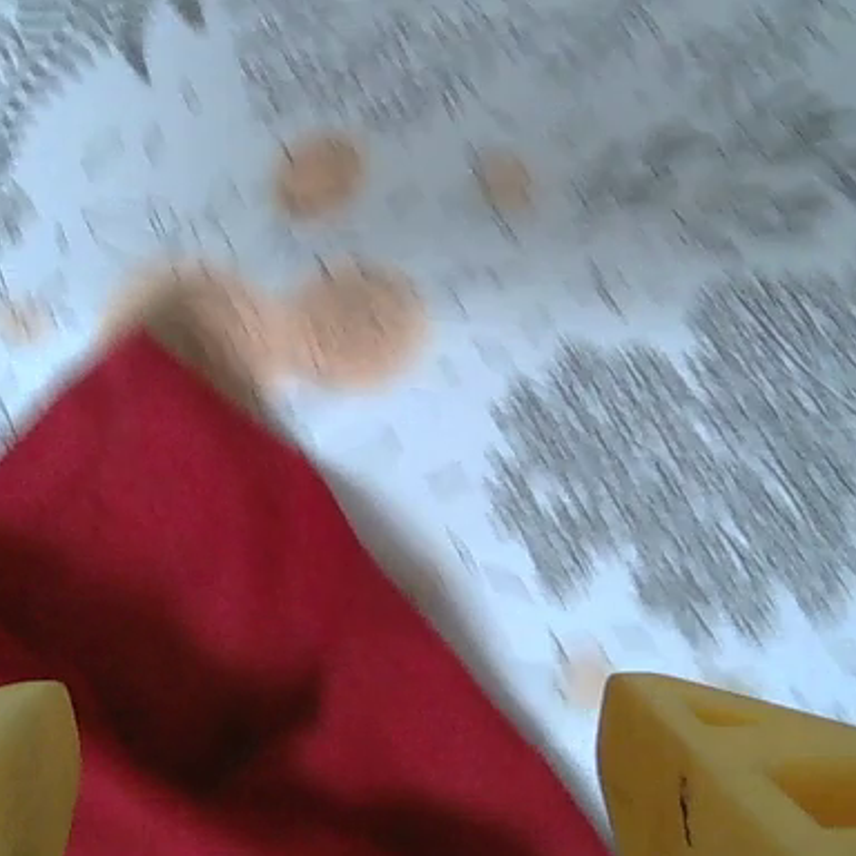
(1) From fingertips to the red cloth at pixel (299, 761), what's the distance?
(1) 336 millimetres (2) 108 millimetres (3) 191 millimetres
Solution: (2)
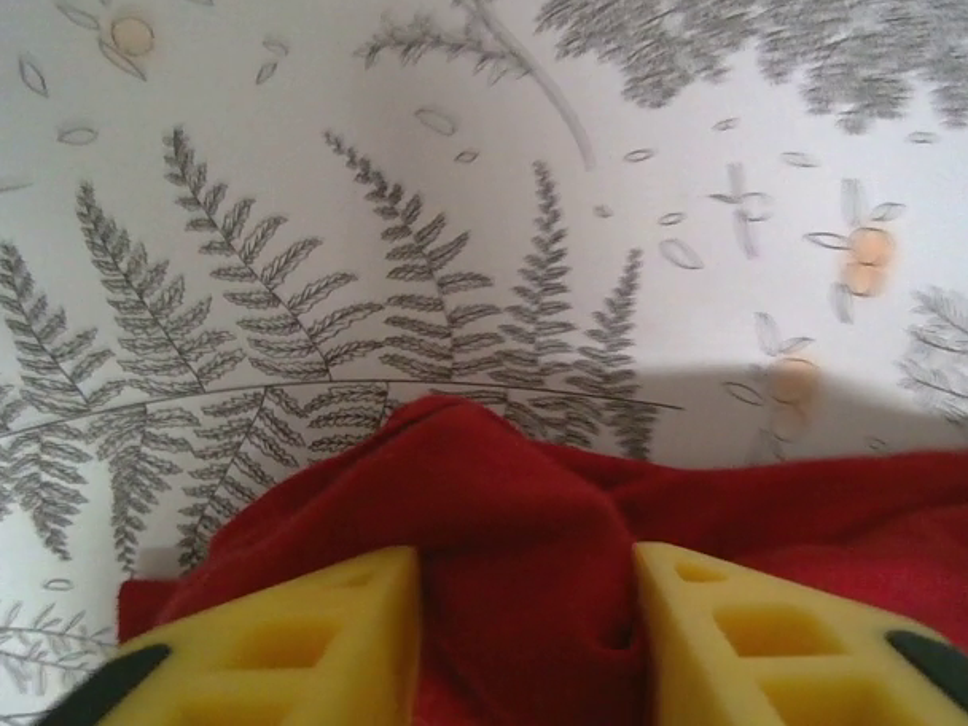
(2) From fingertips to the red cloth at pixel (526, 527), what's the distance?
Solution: 11 millimetres
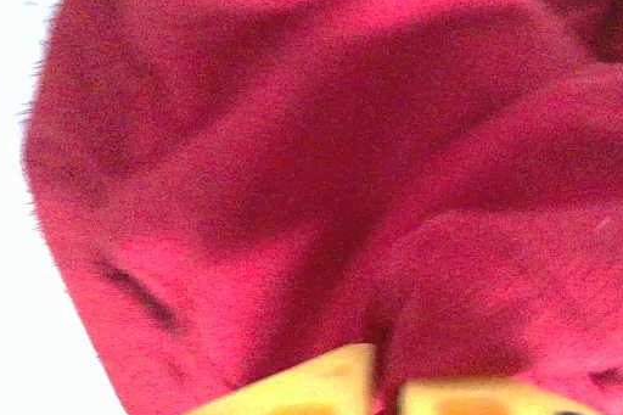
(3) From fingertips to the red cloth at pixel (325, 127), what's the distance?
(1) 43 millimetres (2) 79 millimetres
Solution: (2)
